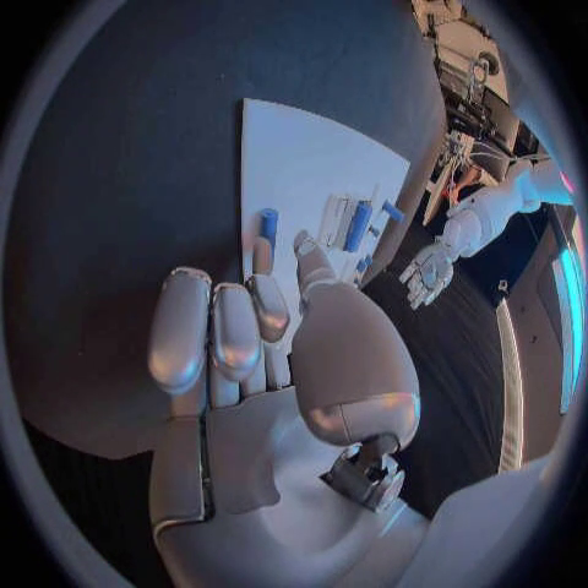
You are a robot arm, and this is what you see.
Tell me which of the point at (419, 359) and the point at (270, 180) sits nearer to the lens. Looking at the point at (419, 359) and the point at (270, 180), the camera sits closer to the point at (270, 180).
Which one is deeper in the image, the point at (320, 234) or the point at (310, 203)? Comparing the point at (310, 203) with the point at (320, 234), the object at greater depth is the point at (320, 234).
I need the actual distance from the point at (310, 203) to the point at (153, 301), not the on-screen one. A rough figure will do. Going straight from the point at (310, 203) to the point at (153, 301) covers 17cm.
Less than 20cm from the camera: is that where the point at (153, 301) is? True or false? True
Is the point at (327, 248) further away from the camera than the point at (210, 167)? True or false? True
